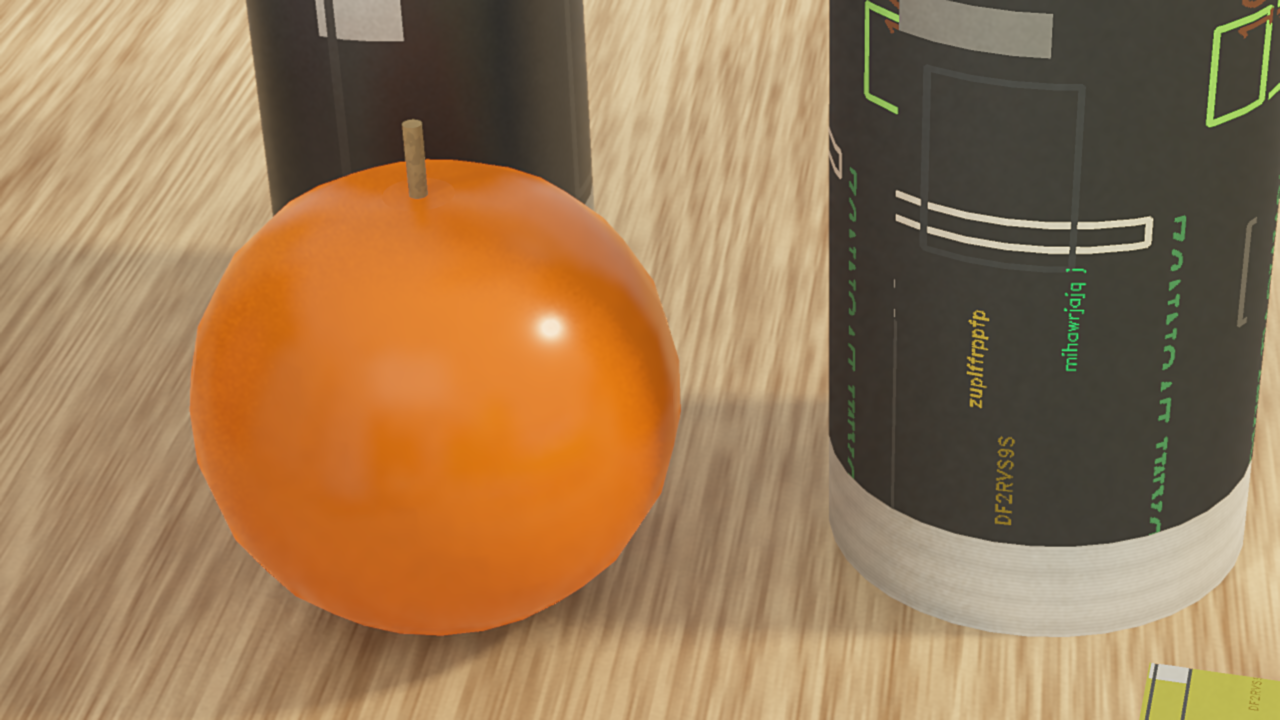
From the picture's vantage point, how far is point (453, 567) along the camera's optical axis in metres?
0.32

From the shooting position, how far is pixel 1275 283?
42.3cm

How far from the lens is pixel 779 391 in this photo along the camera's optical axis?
0.40 metres

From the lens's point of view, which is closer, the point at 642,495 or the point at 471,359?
the point at 471,359

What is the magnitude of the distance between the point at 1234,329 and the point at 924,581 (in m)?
0.05

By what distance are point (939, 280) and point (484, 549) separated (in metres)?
0.07

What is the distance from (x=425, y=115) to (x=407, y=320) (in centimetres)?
6.6

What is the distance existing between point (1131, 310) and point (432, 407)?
0.290 feet

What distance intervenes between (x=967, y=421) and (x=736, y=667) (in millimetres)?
46

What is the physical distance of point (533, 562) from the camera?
322mm

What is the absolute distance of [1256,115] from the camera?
1.022 feet

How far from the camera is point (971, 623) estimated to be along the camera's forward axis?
0.34m

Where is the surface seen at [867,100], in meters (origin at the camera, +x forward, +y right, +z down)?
(0.317, 0.029, -0.033)

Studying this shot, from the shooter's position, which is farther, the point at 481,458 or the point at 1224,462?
the point at 1224,462

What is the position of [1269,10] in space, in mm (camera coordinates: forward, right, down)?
(305, 76, -42)

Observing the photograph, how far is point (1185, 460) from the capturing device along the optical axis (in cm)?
33.2

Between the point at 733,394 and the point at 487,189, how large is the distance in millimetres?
82

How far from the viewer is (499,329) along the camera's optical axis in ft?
1.03

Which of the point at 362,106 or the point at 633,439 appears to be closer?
the point at 633,439

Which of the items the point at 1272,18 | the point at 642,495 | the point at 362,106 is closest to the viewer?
the point at 1272,18

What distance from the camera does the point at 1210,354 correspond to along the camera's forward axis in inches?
12.82

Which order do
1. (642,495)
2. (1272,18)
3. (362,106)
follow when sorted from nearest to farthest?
1. (1272,18)
2. (642,495)
3. (362,106)

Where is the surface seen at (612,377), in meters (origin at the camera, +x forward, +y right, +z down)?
(0.321, -0.004, 0.002)
